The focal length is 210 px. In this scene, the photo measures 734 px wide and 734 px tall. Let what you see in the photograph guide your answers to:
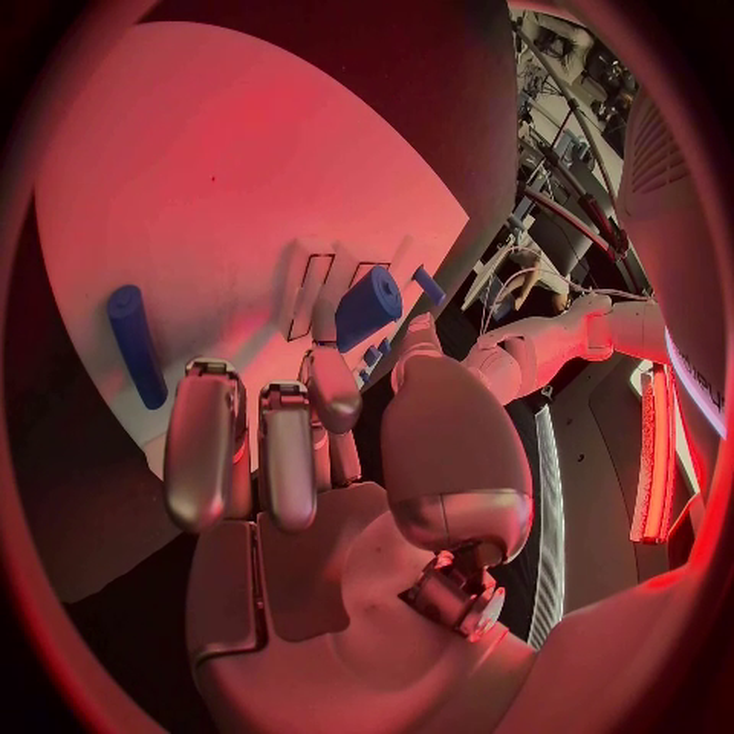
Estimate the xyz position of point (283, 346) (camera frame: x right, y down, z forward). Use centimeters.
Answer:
(-6.0, -1.2, 15.2)

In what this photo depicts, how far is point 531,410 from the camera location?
2.494m

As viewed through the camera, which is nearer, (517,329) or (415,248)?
(415,248)

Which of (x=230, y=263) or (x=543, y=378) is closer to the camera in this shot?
(x=230, y=263)

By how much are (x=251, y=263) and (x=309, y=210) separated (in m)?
0.036

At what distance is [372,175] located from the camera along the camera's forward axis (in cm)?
10.0

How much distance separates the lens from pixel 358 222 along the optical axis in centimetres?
12.1

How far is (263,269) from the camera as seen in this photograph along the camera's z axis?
0.095 meters

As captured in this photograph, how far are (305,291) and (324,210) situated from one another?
0.124 feet

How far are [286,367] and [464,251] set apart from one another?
0.391 metres

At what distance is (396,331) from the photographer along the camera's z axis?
0.379 meters

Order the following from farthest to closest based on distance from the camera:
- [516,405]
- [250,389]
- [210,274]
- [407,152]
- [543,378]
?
[516,405], [543,378], [250,389], [407,152], [210,274]

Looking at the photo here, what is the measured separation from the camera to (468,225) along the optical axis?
0.284m

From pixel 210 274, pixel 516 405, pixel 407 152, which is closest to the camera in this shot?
pixel 210 274

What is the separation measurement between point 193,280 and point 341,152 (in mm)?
82

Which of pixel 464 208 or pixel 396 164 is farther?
pixel 464 208

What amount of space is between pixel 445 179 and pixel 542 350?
1.006 ft

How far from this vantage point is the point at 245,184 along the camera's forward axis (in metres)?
0.060

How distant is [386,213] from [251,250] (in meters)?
0.097

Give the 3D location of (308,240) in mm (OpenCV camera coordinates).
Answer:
(-29, -54, 101)

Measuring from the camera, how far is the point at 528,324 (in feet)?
1.044

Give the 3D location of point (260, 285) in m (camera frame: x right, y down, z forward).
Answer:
(-0.054, -0.034, 0.099)

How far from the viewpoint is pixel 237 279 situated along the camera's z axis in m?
0.086
